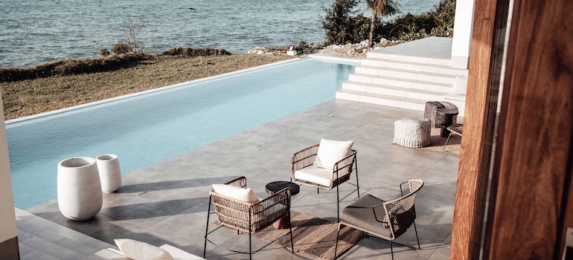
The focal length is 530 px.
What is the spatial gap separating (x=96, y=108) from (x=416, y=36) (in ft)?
54.4

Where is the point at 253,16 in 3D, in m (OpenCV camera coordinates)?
(-3.41, -11.68, 55.06)

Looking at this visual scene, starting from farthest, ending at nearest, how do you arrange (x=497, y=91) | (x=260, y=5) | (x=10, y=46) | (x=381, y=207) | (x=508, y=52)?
(x=260, y=5) → (x=10, y=46) → (x=381, y=207) → (x=497, y=91) → (x=508, y=52)

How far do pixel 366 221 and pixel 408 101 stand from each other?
283 inches

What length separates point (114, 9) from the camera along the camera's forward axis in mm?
53469

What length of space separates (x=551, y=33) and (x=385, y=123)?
9.20 metres

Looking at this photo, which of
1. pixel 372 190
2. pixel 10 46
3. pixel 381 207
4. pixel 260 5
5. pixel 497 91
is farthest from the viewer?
pixel 260 5

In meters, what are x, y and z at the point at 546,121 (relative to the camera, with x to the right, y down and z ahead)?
(0.68, -0.02, 1.39)

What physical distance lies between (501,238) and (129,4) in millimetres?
59968

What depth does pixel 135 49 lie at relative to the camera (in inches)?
1267

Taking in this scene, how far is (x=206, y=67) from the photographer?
2375 cm

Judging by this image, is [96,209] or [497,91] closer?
[497,91]

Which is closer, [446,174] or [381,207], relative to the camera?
[381,207]

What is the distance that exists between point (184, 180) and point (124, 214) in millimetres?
1240

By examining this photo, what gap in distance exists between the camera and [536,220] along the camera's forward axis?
1.48 m

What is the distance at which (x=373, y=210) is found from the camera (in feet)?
17.2

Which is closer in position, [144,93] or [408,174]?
[408,174]

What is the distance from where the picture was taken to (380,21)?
2716 centimetres

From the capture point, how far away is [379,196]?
6805 millimetres

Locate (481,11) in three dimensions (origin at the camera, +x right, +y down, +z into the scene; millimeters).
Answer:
(1143, -694, 3129)

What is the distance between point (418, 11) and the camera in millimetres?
57125

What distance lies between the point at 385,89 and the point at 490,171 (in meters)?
10.6

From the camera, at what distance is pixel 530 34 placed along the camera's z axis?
1.37 meters
